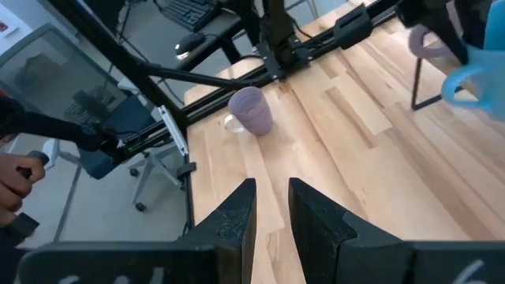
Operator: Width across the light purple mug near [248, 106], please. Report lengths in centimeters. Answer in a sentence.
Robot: The light purple mug near [248, 106] is approximately 10.2 centimeters in width.
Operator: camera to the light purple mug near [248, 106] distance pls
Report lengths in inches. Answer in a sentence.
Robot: The light purple mug near [248, 106] has a depth from the camera of 23.9 inches.
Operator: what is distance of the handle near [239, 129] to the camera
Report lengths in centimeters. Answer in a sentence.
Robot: The z-distance from the camera to the handle near [239, 129] is 63.4 centimeters.
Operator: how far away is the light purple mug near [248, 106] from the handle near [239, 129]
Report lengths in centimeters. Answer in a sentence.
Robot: The Euclidean distance from the handle near [239, 129] to the light purple mug near [248, 106] measures 6.5 centimeters.
